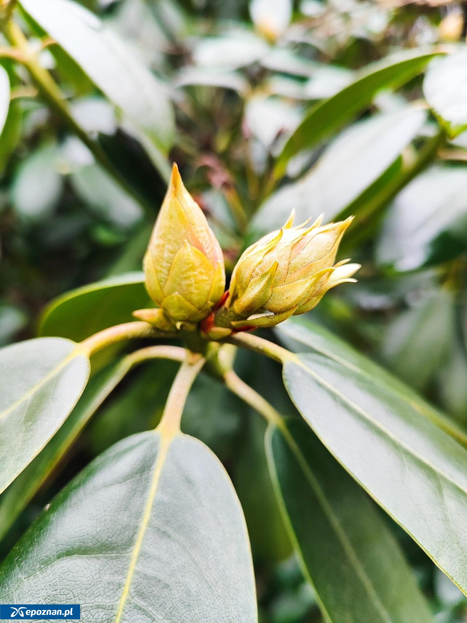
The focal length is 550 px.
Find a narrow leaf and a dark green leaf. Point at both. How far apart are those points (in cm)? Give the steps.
Narrow leaf: pixel (352, 101), depth ≈ 22.5 cm
Dark green leaf: pixel (344, 168), depth ≈ 21.5 cm
Gap in the image plane ≈ 3.1 cm
Depth gap = 22.5 - 21.5 = 1.0 cm
Distance = √(gap in the image plane² + depth gap²) = √(3.1² + 1.0²) = 3.3 cm
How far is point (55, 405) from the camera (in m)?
0.146
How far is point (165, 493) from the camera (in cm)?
15.3
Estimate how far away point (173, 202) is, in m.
0.138
